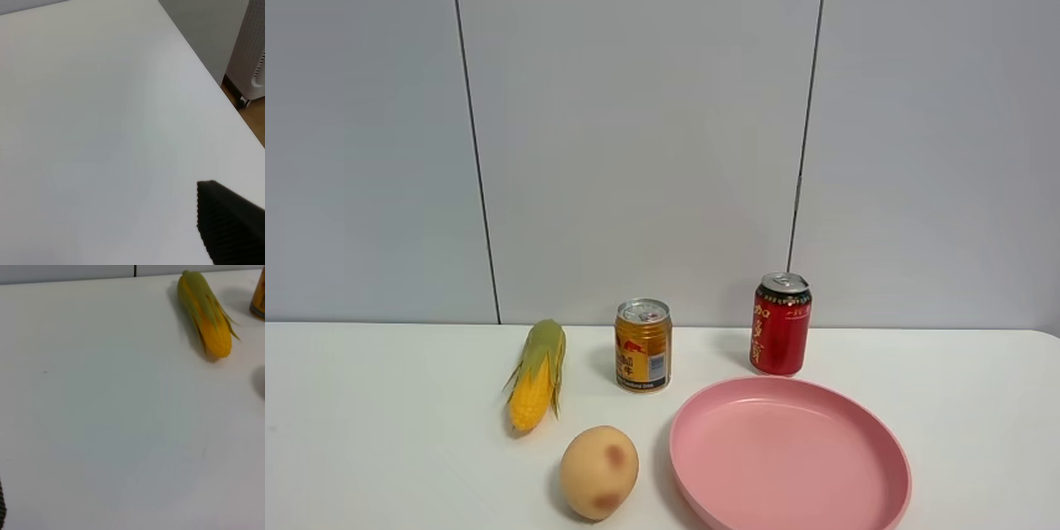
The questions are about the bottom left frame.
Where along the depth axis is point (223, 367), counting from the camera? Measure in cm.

49.0 cm.

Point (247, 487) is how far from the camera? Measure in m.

0.376 m or so.

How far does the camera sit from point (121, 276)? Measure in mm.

Close to 623 mm.

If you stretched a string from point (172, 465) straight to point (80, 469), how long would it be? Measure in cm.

Approximately 10.6 cm.

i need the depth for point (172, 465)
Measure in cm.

39.0 cm from the camera.

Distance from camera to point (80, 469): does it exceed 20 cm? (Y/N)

Y

